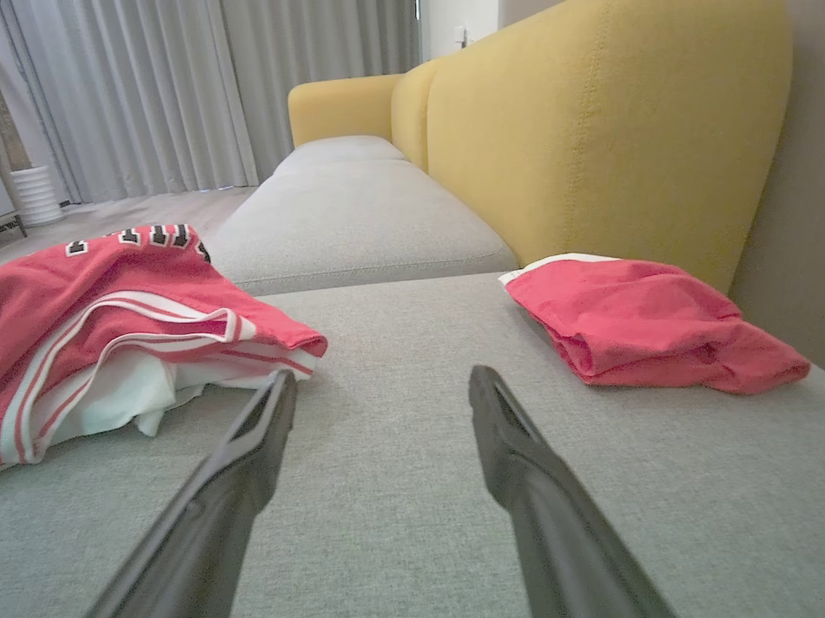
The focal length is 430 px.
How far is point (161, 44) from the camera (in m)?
3.063
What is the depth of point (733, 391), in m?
0.266
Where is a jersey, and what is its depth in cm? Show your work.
Position in the image: (107, 329)
Edges: (78, 242), (129, 422)
Size in the image = sqrt((129 - 78)^2 + (422 - 242)^2) = 187 px
Actual size: about 12.0 cm
Depth = focal length * actual size / size in the image = 430 * 12.0 / 187 = 27.6 cm
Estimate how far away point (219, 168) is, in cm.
347.9
